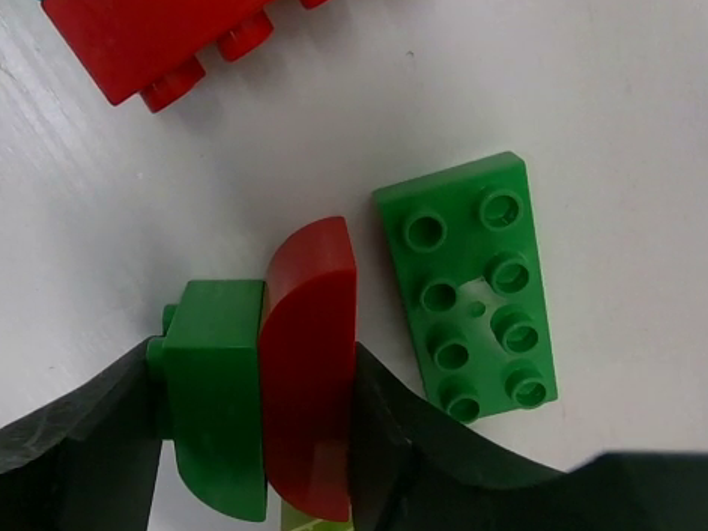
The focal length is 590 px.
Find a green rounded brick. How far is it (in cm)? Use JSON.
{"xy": [218, 394], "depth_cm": 12.1}
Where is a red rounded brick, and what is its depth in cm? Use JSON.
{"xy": [308, 364], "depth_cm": 11.5}
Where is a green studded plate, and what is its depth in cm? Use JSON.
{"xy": [472, 285], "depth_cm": 13.3}
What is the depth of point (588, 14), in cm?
11.6
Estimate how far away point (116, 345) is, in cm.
15.3
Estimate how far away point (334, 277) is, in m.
0.107
